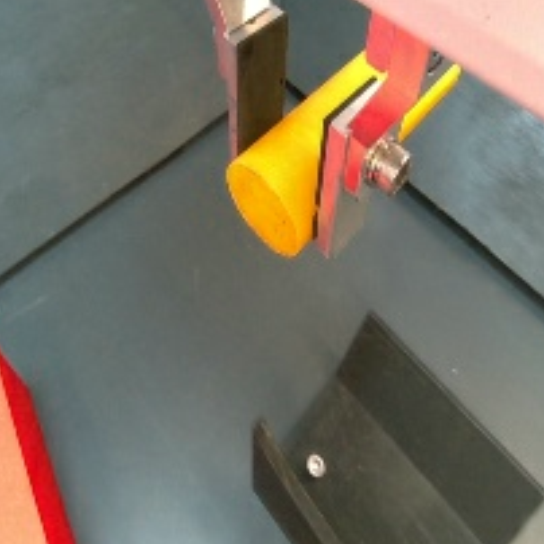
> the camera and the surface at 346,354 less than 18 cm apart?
no
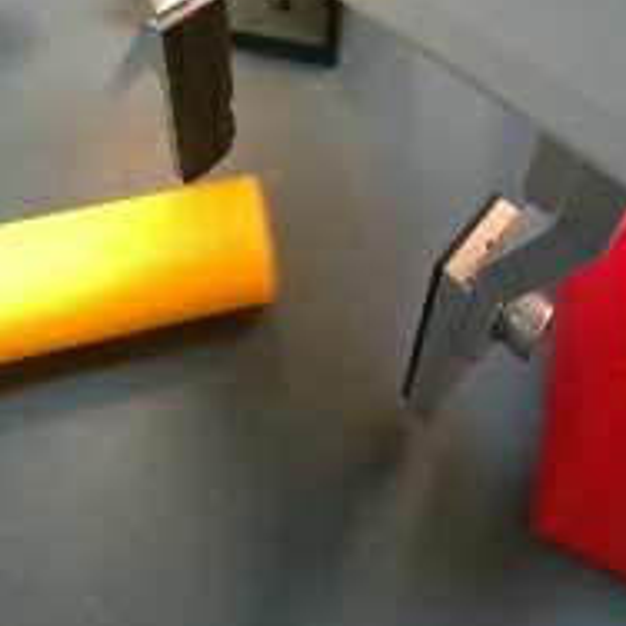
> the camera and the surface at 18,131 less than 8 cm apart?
no
